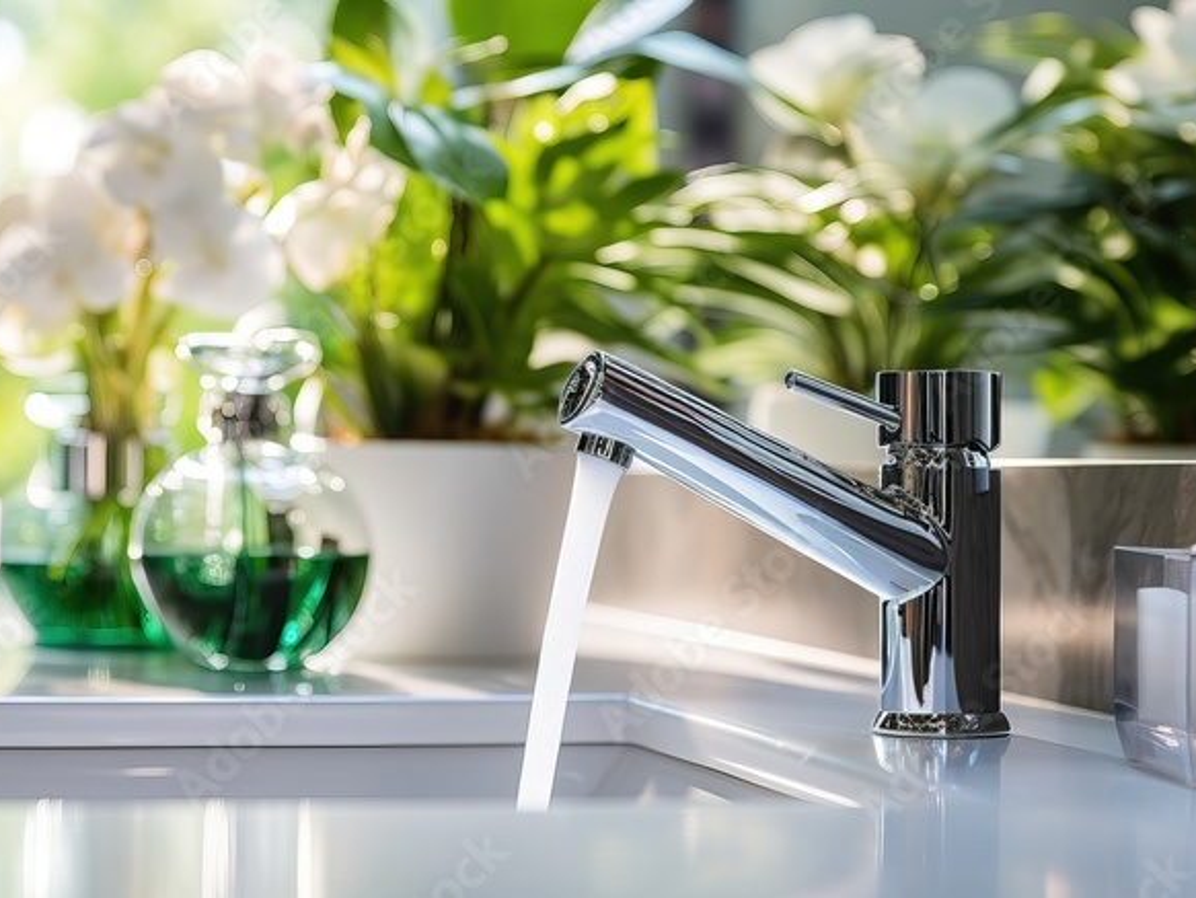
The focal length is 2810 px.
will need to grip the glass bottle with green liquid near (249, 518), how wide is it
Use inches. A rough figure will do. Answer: 4 inches
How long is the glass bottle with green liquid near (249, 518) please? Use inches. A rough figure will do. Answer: 6 inches
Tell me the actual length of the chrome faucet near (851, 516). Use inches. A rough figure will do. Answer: 7 inches
